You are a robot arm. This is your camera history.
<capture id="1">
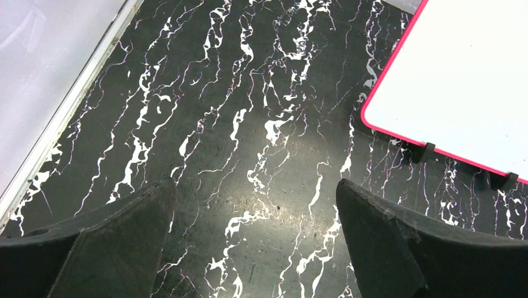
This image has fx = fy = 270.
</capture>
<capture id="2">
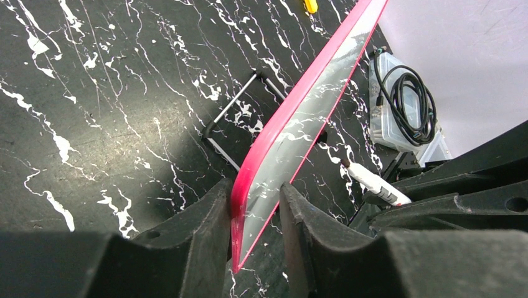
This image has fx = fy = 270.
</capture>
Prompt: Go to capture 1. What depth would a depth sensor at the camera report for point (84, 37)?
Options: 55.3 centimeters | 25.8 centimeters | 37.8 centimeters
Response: 37.8 centimeters

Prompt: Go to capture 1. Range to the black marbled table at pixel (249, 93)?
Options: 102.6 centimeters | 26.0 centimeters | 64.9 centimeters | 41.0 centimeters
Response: 41.0 centimeters

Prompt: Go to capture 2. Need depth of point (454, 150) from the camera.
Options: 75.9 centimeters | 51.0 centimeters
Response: 75.9 centimeters

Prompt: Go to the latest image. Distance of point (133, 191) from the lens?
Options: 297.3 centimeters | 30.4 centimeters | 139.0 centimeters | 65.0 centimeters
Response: 30.4 centimeters

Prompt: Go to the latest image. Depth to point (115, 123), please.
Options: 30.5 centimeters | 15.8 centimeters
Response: 30.5 centimeters

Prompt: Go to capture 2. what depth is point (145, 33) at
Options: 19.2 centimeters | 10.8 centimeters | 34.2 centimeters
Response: 34.2 centimeters

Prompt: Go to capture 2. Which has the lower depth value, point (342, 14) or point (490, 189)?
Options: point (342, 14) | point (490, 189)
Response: point (490, 189)

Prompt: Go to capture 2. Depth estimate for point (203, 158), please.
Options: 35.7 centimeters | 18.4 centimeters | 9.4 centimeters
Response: 35.7 centimeters

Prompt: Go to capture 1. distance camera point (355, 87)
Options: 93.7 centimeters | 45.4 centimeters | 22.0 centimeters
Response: 45.4 centimeters

